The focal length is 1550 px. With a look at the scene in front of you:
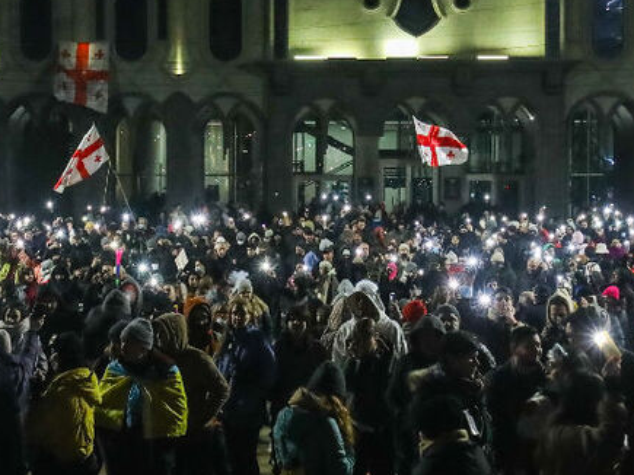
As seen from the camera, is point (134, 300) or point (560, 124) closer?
point (134, 300)

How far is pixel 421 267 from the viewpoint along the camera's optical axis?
20.6 metres

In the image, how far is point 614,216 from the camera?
33606 millimetres

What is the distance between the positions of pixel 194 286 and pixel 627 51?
2865 centimetres

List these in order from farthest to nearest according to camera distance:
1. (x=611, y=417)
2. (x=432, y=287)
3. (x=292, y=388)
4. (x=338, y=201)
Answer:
(x=338, y=201), (x=432, y=287), (x=292, y=388), (x=611, y=417)

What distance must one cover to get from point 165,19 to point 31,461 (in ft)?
111

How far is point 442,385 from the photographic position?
22.6 ft

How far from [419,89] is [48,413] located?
33081 mm

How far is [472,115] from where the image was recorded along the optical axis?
41.4 meters

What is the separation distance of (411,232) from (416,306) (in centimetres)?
1403

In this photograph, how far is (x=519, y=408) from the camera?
9310mm

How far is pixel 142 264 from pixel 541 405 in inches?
512

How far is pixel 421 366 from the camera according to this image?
1019cm

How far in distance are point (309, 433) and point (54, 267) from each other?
33.3 feet

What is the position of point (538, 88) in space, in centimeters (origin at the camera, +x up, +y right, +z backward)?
(396, 587, -4134)

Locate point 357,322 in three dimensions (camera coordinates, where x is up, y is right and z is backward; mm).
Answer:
(-564, 268, -10260)

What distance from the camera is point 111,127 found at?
42566 mm

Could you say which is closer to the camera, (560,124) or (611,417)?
(611,417)

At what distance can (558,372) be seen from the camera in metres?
8.85

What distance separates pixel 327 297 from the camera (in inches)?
654

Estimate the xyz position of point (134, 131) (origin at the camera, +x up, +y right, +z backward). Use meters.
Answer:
(2.92, -5.04, -42.68)

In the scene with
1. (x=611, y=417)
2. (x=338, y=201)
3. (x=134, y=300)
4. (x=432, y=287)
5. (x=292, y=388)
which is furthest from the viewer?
(x=338, y=201)

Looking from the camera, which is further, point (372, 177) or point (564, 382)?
point (372, 177)
